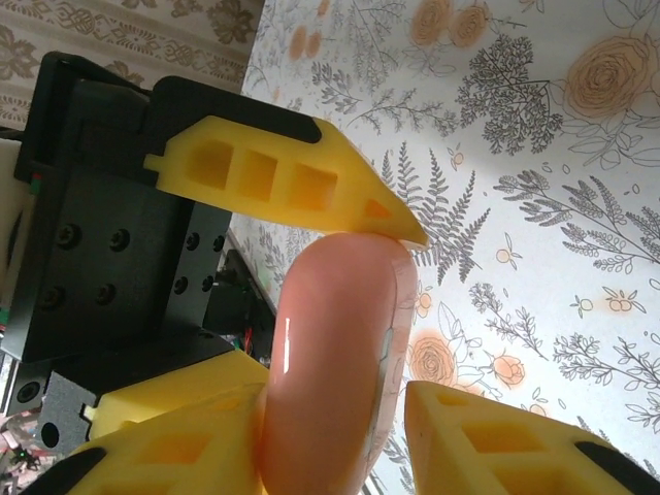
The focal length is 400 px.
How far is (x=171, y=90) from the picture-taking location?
89 mm

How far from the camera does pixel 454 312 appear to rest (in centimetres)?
26.4

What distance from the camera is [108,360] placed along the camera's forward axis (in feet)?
0.367

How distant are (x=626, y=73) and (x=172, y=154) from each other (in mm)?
213

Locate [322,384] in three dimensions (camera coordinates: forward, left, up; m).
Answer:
(0.073, 0.002, -0.025)

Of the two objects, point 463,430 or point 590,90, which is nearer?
point 463,430

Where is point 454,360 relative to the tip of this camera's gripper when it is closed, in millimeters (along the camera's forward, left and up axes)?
(167, -77, -38)

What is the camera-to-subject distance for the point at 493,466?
0.058 meters

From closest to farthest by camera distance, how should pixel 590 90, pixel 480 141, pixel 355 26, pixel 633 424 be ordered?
pixel 633 424 < pixel 590 90 < pixel 480 141 < pixel 355 26

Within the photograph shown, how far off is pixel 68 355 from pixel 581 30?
26.9 cm

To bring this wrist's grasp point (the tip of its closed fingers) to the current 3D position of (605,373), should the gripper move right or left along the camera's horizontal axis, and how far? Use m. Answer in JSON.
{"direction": "right", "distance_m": 0.129}

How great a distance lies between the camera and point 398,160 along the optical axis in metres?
0.317

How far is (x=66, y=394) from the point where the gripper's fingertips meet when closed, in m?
0.066

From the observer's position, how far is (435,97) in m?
0.290

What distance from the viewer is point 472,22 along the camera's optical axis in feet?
0.877

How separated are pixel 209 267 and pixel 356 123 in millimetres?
255

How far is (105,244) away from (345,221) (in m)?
0.068

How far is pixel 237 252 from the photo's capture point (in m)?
0.568

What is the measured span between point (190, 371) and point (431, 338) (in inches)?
7.73

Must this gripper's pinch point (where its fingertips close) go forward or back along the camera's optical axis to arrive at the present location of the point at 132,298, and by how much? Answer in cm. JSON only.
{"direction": "forward", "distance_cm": 3.1}

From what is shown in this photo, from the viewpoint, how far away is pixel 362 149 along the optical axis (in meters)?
0.356

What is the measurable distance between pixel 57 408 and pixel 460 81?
0.914 feet

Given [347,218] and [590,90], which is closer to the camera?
[347,218]

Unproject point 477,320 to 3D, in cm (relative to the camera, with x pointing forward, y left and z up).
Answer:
(24.9, -9.0, -4.5)

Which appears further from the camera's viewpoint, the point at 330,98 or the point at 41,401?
the point at 330,98

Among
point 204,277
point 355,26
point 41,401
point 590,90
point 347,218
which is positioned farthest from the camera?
point 355,26

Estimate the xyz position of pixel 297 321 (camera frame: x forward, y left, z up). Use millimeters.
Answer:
(74, 7, -14)
